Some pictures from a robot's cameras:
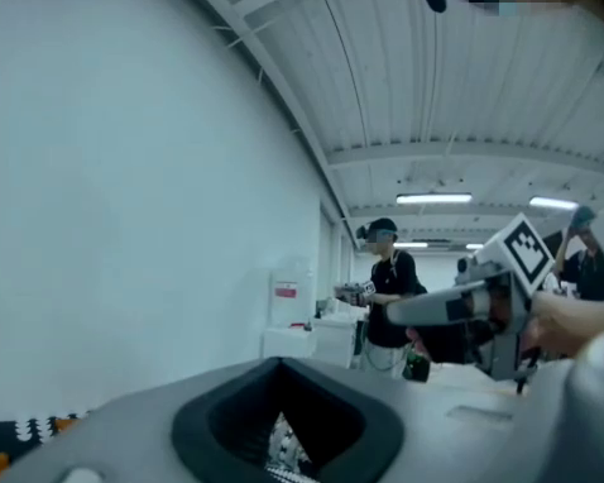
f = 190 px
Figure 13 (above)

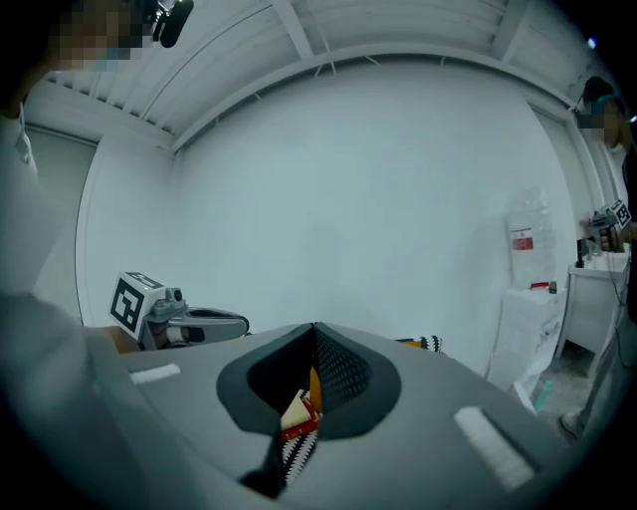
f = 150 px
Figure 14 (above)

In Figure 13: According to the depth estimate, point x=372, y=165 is 2.85m from the camera.
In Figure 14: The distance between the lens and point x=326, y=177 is 0.90m.
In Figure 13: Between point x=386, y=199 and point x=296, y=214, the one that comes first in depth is point x=296, y=214.
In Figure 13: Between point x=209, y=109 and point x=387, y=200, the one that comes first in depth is point x=209, y=109.
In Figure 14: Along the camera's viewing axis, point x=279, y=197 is 1.00m out.
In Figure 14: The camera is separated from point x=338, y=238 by 0.87m.
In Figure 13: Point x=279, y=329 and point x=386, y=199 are 3.54m apart.
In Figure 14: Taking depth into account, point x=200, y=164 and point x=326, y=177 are 1.57m apart.
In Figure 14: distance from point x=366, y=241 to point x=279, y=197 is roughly 0.65m
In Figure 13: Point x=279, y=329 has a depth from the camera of 1.17m.
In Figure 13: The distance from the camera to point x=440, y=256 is 5.18m.
